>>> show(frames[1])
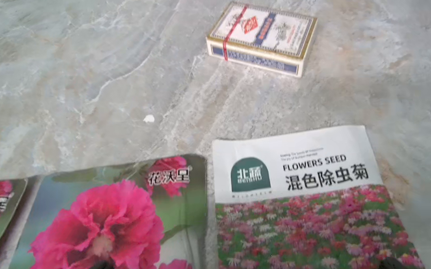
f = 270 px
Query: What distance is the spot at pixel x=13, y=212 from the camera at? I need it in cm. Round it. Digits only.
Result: 18
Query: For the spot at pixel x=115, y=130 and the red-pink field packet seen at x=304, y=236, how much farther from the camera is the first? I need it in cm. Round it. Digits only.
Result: 5
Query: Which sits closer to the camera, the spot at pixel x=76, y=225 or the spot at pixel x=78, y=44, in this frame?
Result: spot at pixel x=76, y=225
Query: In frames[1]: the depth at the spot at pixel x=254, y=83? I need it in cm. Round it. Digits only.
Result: 23
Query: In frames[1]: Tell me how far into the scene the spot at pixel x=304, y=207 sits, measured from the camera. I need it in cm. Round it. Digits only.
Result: 17
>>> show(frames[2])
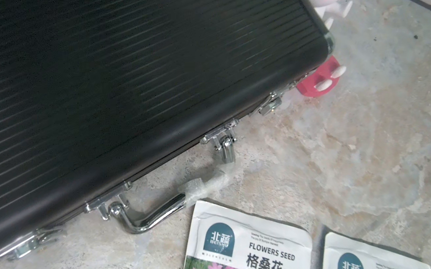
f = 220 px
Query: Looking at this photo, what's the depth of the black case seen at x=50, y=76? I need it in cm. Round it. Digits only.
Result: 13
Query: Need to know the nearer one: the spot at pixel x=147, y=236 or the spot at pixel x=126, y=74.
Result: spot at pixel x=126, y=74
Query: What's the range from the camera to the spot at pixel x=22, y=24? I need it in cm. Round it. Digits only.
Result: 13
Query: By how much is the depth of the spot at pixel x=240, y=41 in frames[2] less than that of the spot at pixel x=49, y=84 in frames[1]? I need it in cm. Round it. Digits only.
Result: 8
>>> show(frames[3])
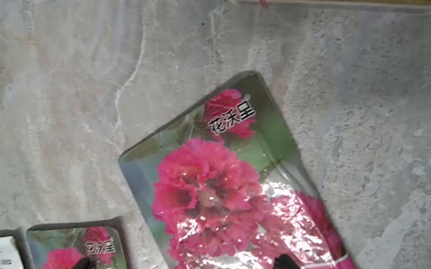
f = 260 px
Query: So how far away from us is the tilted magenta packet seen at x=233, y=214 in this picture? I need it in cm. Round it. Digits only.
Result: 17
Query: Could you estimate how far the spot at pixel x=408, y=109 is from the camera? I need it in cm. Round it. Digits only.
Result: 14
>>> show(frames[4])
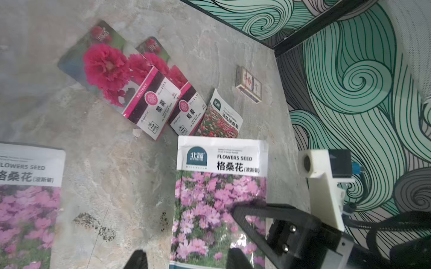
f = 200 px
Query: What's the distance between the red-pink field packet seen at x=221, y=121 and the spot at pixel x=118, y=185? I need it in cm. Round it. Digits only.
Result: 26
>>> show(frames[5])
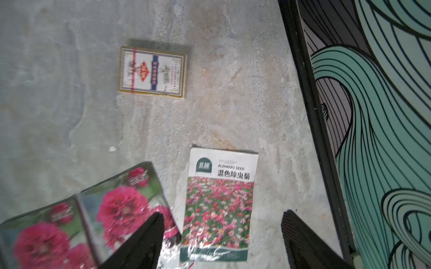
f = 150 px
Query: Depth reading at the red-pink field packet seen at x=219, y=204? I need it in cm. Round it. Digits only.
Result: 26
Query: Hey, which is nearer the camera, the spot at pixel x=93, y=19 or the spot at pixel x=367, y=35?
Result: spot at pixel x=367, y=35
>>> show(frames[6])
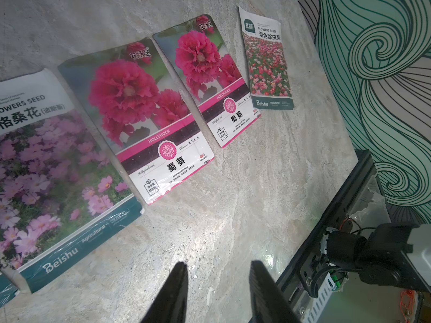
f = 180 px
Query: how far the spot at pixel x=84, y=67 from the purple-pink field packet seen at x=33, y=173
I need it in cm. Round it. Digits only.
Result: 12
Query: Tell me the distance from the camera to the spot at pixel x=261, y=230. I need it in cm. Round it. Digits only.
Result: 30
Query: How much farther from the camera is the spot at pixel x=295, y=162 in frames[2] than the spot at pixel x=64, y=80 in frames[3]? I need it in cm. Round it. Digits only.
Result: 4
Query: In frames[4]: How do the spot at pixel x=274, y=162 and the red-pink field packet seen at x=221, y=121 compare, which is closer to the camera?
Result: red-pink field packet seen at x=221, y=121
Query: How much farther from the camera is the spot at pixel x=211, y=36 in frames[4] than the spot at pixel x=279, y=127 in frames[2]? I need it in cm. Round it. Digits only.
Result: 29
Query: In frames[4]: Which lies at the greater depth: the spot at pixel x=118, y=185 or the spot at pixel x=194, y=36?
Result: spot at pixel x=194, y=36
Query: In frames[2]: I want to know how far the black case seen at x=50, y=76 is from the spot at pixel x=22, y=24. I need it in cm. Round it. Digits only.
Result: 4
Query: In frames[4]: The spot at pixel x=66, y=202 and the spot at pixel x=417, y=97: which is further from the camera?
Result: spot at pixel x=417, y=97
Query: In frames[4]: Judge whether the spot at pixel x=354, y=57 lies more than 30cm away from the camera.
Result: Yes
